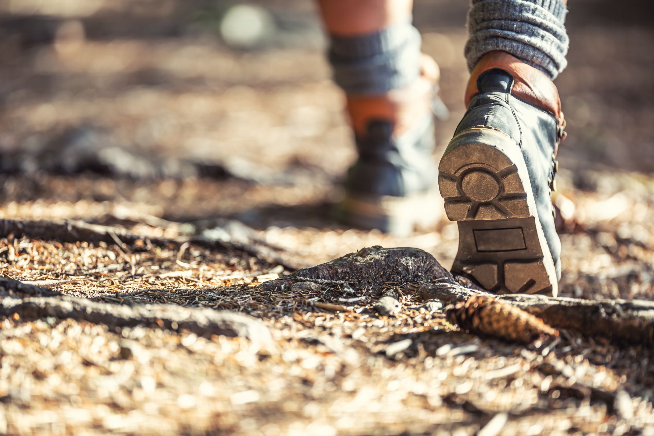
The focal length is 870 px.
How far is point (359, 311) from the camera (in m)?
0.768
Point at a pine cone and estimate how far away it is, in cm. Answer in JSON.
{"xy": [498, 320], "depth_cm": 71.7}
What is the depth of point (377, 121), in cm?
121.3
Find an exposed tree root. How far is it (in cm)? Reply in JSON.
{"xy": [371, 269], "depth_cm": 83.1}
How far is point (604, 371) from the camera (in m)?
0.692
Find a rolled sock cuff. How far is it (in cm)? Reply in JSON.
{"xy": [376, 59], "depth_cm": 114.9}
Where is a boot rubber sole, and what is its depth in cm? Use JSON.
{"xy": [494, 214], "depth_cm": 80.6}
